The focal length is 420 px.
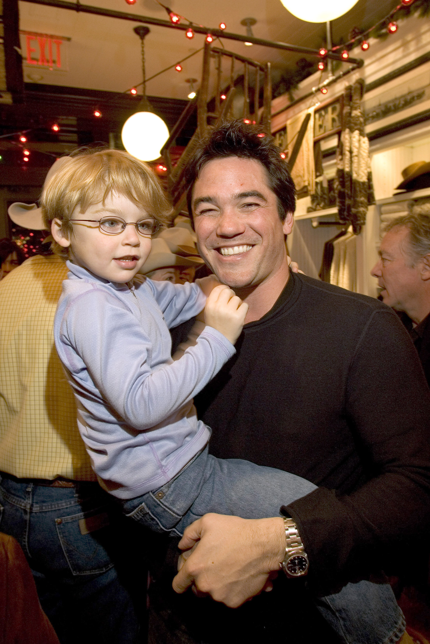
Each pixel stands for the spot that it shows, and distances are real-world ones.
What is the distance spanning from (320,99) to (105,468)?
16.4ft

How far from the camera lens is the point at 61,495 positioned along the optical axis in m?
1.65

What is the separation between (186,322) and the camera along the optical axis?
1.71 metres

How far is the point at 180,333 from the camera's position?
67.0 inches

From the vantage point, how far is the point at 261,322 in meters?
1.44

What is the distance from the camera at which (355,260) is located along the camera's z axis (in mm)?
4430

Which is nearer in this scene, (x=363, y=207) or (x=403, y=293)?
(x=403, y=293)

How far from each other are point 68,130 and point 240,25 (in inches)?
126

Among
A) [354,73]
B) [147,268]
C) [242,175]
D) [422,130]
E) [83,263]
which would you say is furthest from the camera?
[354,73]

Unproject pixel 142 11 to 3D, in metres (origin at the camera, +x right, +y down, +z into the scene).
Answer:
(-0.76, -3.22, 4.31)

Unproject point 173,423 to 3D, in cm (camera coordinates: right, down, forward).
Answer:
(-12, 30, 121)

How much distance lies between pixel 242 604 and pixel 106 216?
111cm

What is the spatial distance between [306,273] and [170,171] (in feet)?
8.87

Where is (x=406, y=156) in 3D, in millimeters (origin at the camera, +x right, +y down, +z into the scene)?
(1946, -1682, 4223)

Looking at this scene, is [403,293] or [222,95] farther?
[222,95]

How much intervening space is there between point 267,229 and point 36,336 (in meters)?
0.98

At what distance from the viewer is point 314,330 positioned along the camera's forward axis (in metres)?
1.33

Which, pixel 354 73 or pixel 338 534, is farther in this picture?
pixel 354 73

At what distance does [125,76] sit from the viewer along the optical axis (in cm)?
582

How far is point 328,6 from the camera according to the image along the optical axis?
8.80ft

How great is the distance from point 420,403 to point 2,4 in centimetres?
293

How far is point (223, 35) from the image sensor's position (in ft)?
11.0

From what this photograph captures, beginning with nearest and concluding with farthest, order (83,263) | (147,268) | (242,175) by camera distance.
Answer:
(83,263) < (242,175) < (147,268)
